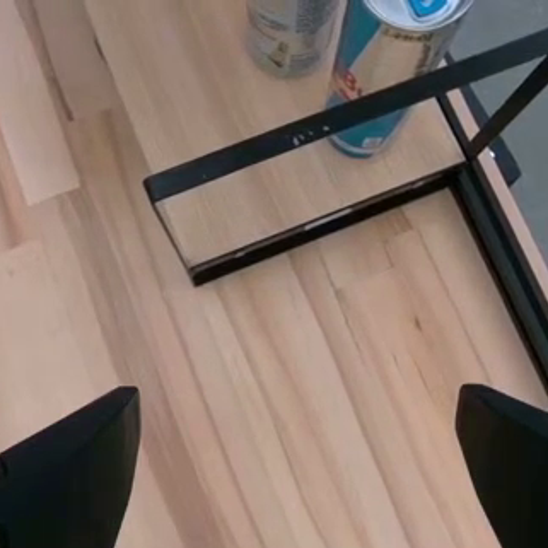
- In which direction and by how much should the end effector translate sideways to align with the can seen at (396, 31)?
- 51 millimeters right
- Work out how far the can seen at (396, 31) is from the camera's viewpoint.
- Approximately 235 millimeters
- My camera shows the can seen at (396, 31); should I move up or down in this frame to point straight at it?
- Up
